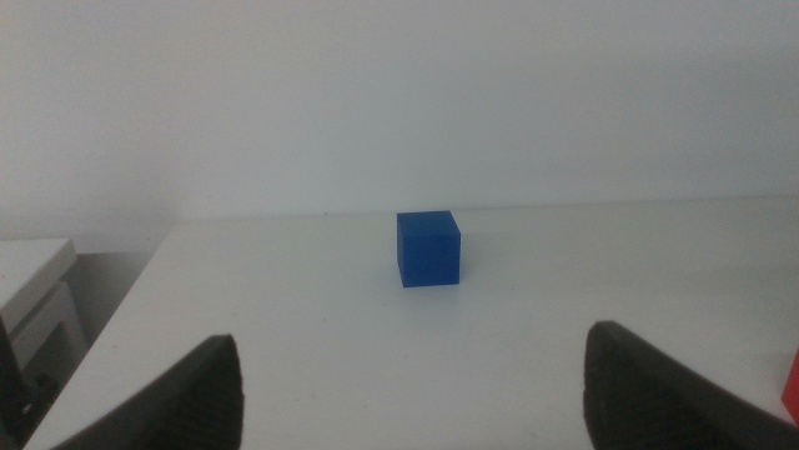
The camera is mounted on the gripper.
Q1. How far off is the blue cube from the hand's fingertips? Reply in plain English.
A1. Straight-line range from the fingertips to the blue cube: 37.0 centimeters.

